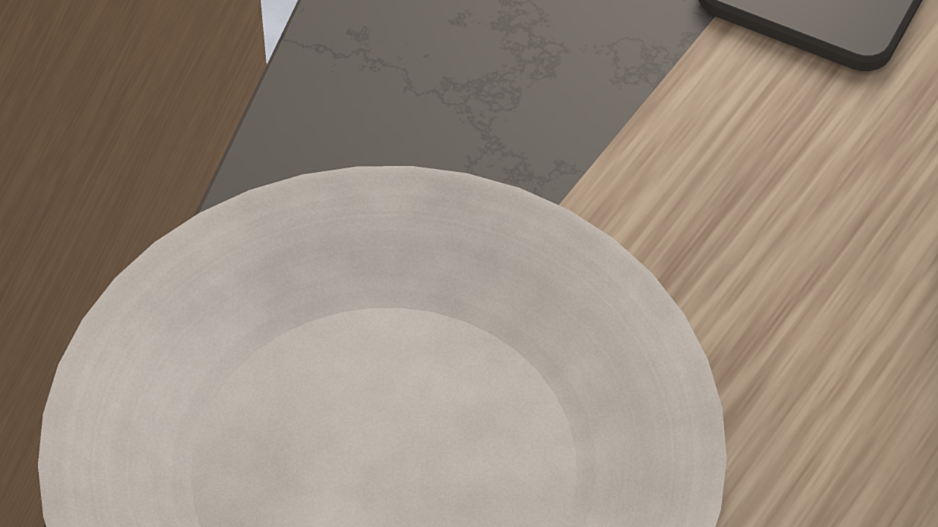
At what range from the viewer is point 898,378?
0.84m

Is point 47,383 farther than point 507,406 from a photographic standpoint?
Yes

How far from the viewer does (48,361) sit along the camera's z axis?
141.2cm

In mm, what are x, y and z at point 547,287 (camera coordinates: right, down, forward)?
(27, 8, 842)

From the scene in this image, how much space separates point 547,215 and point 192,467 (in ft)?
0.49

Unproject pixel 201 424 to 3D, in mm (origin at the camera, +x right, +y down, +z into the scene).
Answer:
(-89, 53, 819)

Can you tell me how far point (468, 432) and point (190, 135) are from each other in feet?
2.56

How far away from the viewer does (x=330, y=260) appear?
85.0 cm

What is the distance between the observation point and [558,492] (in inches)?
31.69

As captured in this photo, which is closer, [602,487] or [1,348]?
[602,487]

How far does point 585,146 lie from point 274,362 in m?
0.15

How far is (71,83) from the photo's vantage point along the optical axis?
4.369 ft

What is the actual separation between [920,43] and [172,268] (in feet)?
0.97

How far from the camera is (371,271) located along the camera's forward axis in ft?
2.79

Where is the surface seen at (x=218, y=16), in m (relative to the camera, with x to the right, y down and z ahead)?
(-0.158, -0.156, 1.558)

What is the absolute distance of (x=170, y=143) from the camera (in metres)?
1.53

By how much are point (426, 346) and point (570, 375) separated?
0.05 m

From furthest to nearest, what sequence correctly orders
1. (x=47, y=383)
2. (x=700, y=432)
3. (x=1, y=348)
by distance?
(x=47, y=383) > (x=1, y=348) > (x=700, y=432)

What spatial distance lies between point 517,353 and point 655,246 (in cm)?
6.9

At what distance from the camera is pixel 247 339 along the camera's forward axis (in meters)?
0.84

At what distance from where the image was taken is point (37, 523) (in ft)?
4.81

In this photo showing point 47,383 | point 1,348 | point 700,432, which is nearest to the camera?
point 700,432
